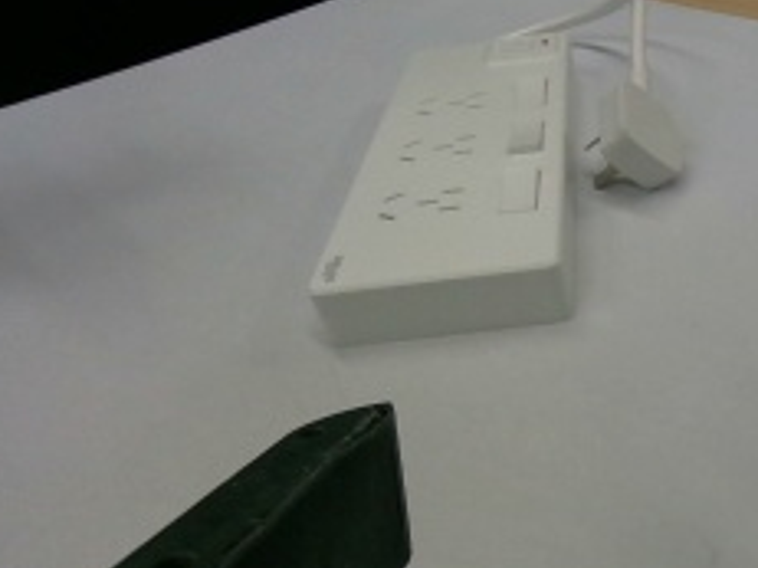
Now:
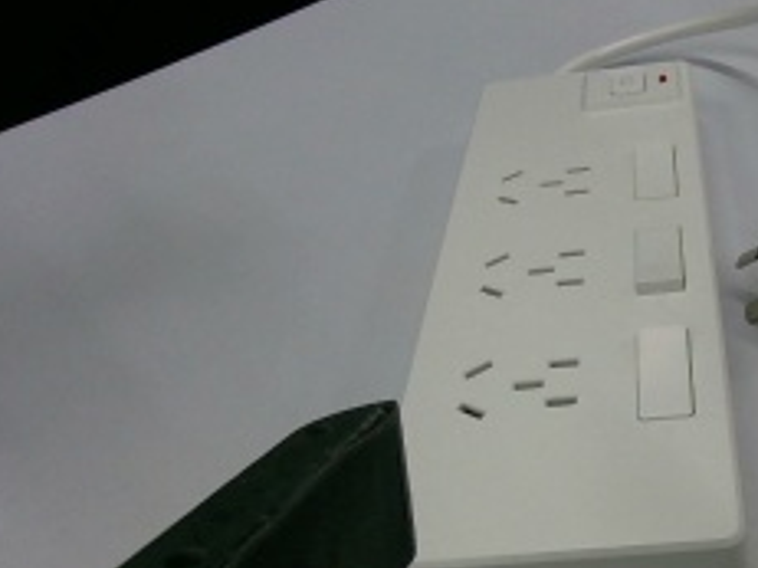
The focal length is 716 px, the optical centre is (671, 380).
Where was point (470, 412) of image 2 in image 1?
[386, 216]
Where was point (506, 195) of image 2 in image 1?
[422, 110]
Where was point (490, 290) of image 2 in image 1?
[406, 158]
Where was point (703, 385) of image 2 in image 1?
[544, 195]
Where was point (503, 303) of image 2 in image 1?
[414, 165]
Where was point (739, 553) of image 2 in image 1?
[560, 280]
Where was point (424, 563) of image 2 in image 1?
[344, 286]
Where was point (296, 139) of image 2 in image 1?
[265, 102]
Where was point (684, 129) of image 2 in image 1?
[556, 70]
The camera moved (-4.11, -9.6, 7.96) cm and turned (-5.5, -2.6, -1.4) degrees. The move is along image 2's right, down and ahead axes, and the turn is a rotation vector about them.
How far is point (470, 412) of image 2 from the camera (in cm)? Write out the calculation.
Match in image 1: (386, 216)
Lens distortion: small
Corrected for the turn = (386, 216) rotated by (5.5, 2.6, 1.4) degrees = (421, 139)
Shift in y = 139 − 412 = -273 px
Pixels from centre = 139 − 380 = -241 px
Depth = (focal length × move down − pixels from centre × move ahead) ÷ shift = (716 × (-9.6) − (-241) × 7.96) ÷ (-273) = (-6873.6 − (-1918.36)) ÷ (-273) = -4955.24 ÷ (-273) = 18.2 cm
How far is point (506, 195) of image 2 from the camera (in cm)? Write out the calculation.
Match in image 1: (422, 110)
Lens distortion: small
Corrected for the turn = (422, 110) rotated by (5.5, 2.6, 1.4) degrees = (456, 27)
Shift in y = 27 − 195 = -168 px
Pixels from centre = 27 − 380 = -353 px
Depth = (focal length × move down − pixels from centre × move ahead) ÷ shift = (716 × (-9.6) − (-353) × 7.96) ÷ (-168) = (-6873.6 − (-2809.88)) ÷ (-168) = -4063.72 ÷ (-168) = 24.2 cm
